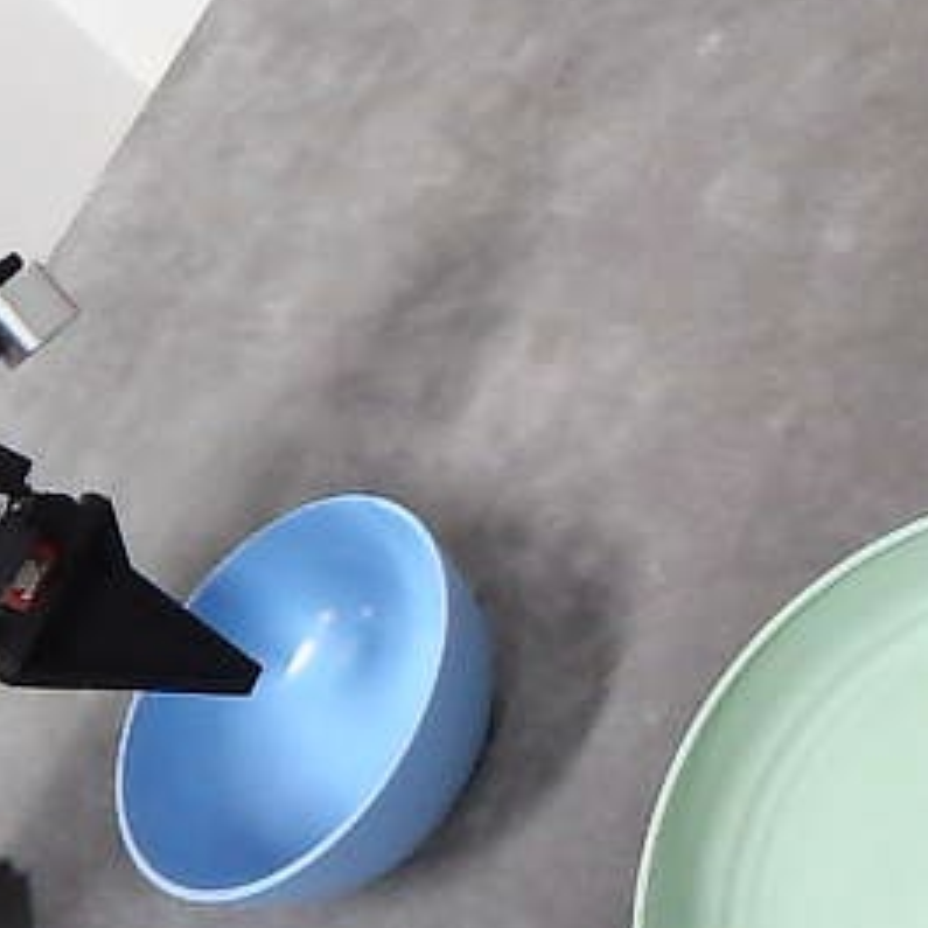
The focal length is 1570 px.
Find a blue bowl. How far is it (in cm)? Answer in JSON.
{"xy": [288, 793], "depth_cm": 51.7}
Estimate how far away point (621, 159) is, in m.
0.61
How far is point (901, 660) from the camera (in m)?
0.42
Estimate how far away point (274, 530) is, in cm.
52.9
